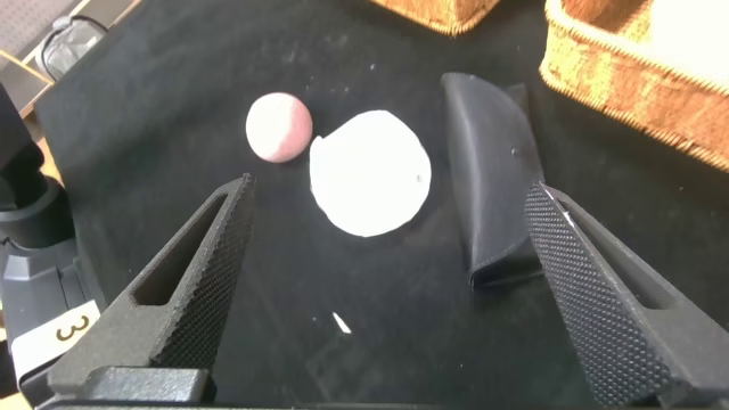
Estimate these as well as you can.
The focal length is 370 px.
- farther object (the spot at pixel (273, 324) | the spot at pixel (598, 85)): the spot at pixel (273, 324)
- the spot at pixel (548, 380) depth from viewpoint: 235 mm
- measured depth of the spot at pixel (693, 51): 238 mm
- the spot at pixel (566, 178) or the spot at pixel (75, 279) farther away: the spot at pixel (75, 279)
- Euclidean the spot at pixel (548, 380)–the spot at pixel (598, 85): 215 mm
- estimated 3D distance, the spot at pixel (693, 51) to the spot at pixel (119, 169): 592 mm
